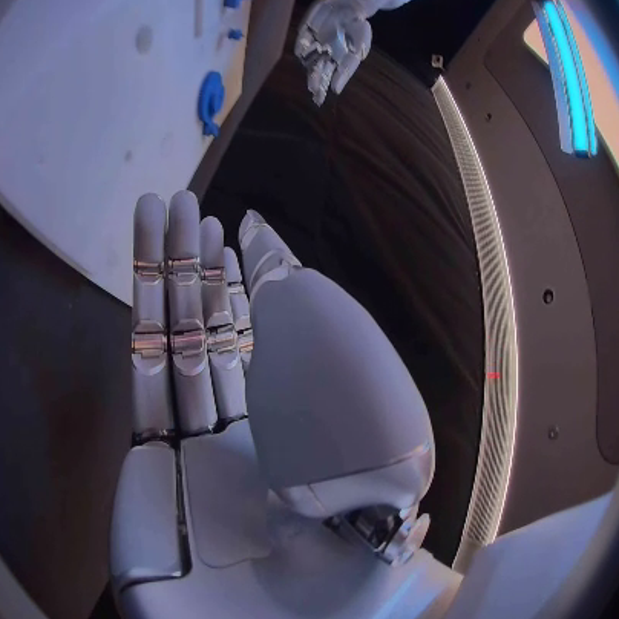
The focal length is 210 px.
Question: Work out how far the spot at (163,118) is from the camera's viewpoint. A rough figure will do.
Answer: 0.14 meters

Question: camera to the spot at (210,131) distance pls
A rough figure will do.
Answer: 0.25 meters

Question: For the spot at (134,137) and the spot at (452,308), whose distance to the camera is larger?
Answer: the spot at (452,308)

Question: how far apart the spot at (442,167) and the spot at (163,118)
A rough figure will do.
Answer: 1.85 meters

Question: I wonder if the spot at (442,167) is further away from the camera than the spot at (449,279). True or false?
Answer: true

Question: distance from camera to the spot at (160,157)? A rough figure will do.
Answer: 0.17 meters

